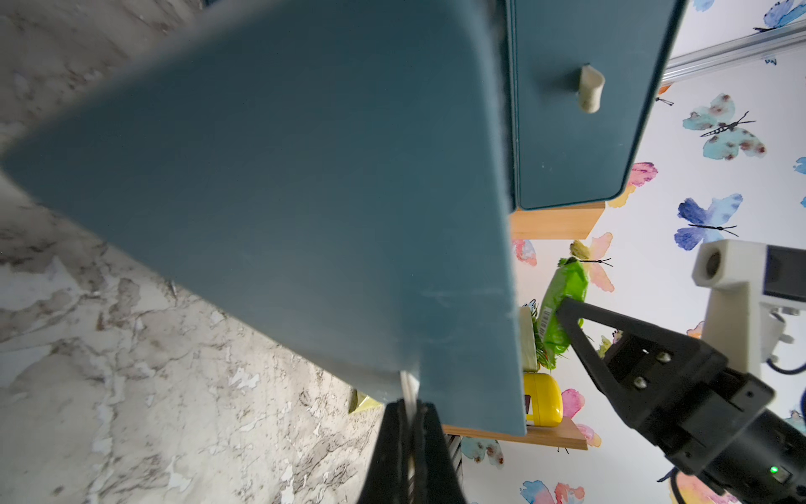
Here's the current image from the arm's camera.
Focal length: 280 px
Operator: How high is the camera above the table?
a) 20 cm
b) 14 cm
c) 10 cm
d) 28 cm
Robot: b
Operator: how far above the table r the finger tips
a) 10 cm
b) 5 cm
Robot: a
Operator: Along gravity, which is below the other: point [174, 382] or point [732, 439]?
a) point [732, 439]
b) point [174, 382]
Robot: b
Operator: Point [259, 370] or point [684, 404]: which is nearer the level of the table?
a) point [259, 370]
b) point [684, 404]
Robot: a
